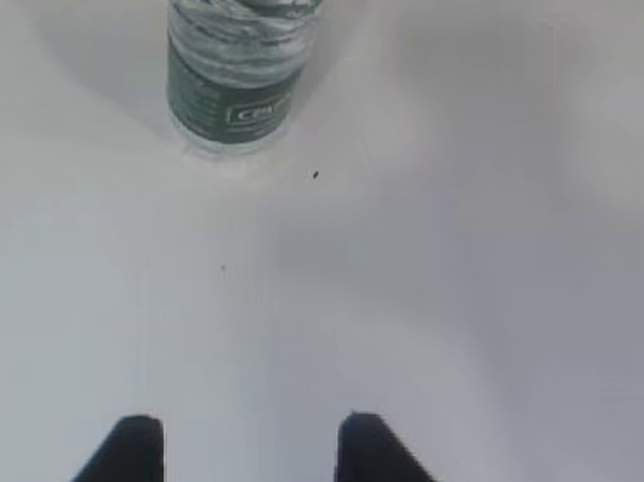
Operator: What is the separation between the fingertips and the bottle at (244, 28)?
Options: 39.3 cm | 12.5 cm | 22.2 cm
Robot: 22.2 cm
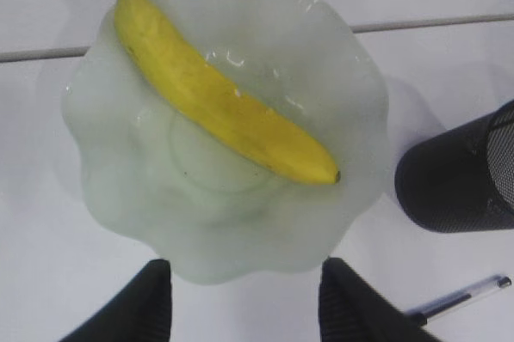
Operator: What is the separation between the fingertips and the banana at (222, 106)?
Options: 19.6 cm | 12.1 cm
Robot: 19.6 cm
